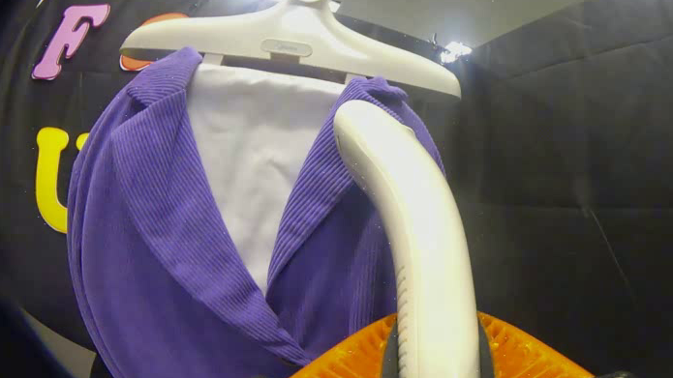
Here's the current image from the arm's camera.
the spot at 412,59 z distance from camera = 31.9 centimetres
depth reading for the cream curved plastic steamer wand near 417,271 = 11.3 centimetres
the spot at 177,72 distance to camera = 23.1 centimetres
farther from viewpoint the spot at 555,29 vs the spot at 244,188 = the spot at 555,29
depth to the spot at 282,122 = 26.2 centimetres
camera-to-spot at 403,266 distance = 11.9 centimetres
